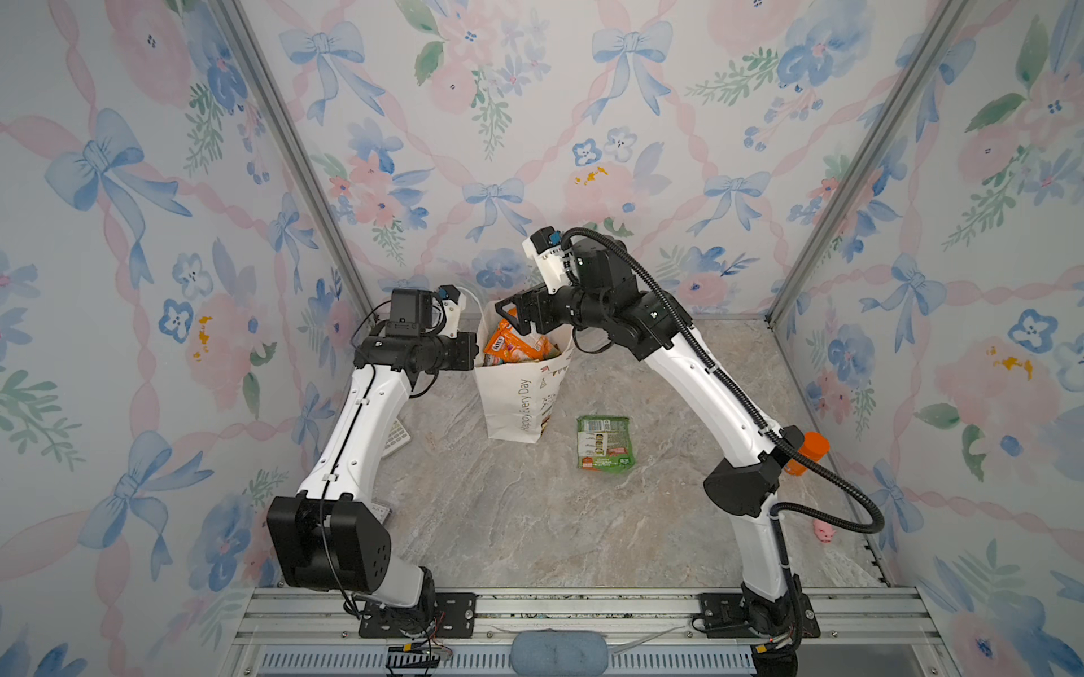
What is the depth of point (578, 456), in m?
0.954
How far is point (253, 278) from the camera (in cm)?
77.8
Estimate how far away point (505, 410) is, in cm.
88.7
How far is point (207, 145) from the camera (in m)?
0.668
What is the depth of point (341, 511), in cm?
41.6
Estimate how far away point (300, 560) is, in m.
0.431
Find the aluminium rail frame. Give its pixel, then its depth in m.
(275, 617), 0.769 m
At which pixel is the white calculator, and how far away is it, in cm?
(398, 436), 97.2 cm
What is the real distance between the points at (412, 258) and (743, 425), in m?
0.925
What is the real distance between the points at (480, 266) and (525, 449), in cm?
51.1
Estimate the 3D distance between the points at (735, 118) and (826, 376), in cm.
64.3
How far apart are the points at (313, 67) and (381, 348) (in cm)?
61.0
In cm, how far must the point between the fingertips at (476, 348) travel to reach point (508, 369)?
8.2
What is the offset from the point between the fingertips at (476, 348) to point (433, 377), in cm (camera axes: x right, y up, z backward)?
-5.4, -5.3, 11.1
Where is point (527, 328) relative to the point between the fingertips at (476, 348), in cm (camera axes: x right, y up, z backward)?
10.7, 2.4, 18.4
